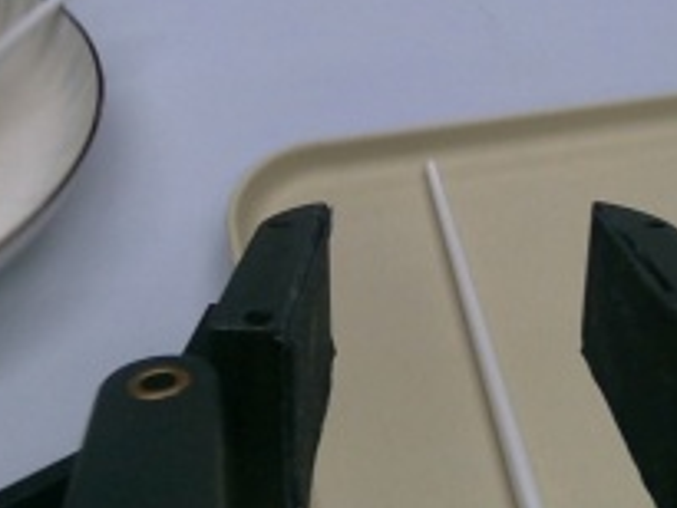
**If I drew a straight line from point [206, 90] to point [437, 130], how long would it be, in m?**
That's roughly 0.094 m.

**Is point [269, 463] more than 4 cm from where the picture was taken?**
Yes

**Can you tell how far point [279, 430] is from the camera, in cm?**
I'd say 7.7 cm.

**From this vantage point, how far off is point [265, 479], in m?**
Estimated at 0.078 m.

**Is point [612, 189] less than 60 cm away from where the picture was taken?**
Yes

